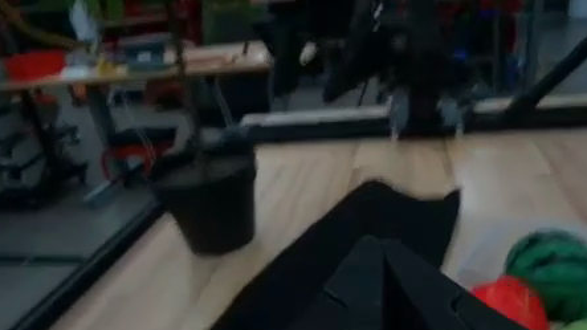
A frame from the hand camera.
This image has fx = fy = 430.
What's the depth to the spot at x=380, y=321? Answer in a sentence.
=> From where the picture was taken, the spot at x=380, y=321 is about 2.5 inches away.
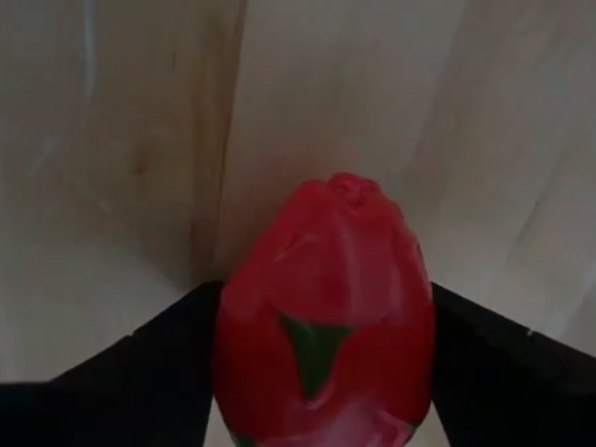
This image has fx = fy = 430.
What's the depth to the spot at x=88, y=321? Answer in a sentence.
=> From where the picture was taken, the spot at x=88, y=321 is about 3.8 inches away.
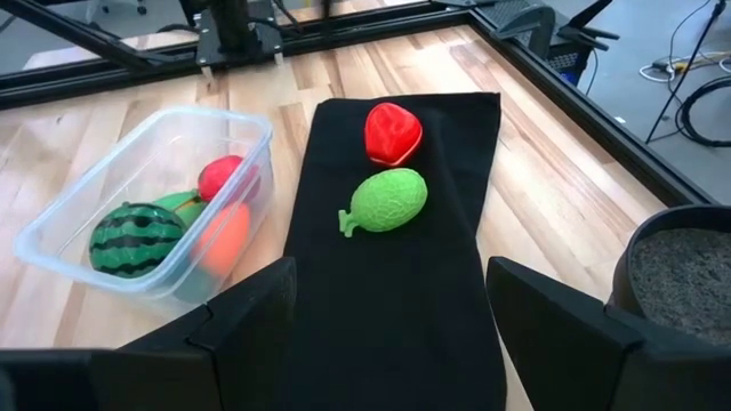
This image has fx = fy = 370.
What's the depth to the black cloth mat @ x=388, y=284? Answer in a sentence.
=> From where the picture was taken, the black cloth mat @ x=388, y=284 is about 11.3 inches away.
